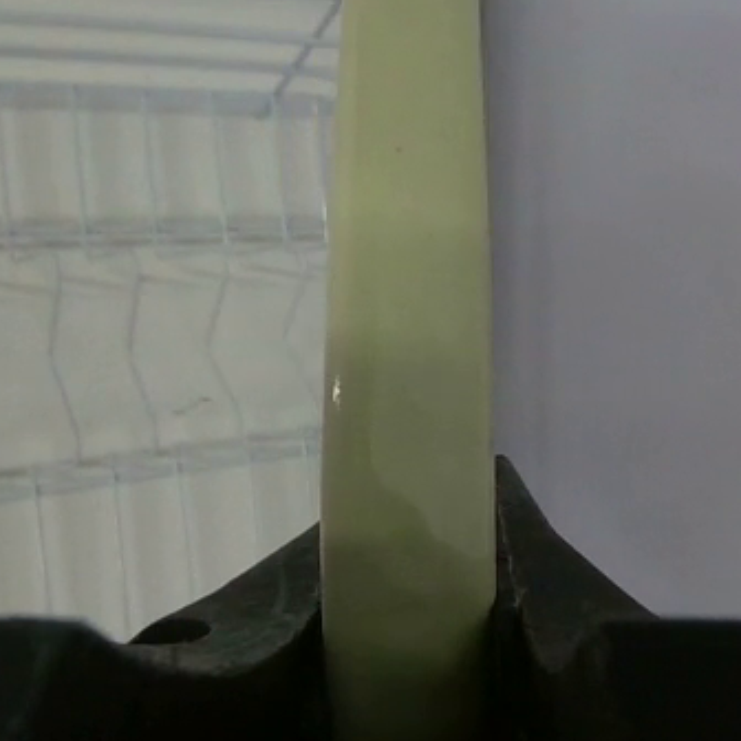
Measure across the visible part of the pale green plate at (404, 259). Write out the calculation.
True size ≈ 1.6 cm
Edge pixels: (325, 366), (490, 366)
Size in the image = 490 − 325 = 165 px
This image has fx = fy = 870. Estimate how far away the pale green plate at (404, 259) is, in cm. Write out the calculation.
Depth = focal length × true size ÷ size in the image = 870 × 1.6 ÷ 165 = 8.4 cm
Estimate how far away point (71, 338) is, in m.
0.395
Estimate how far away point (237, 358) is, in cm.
43.0
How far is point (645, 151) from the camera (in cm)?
38.7
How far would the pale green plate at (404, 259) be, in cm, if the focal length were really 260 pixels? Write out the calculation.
Depth = focal length × true size ÷ size in the image = 260 × 1.6 ÷ 165 = 2.5 cm
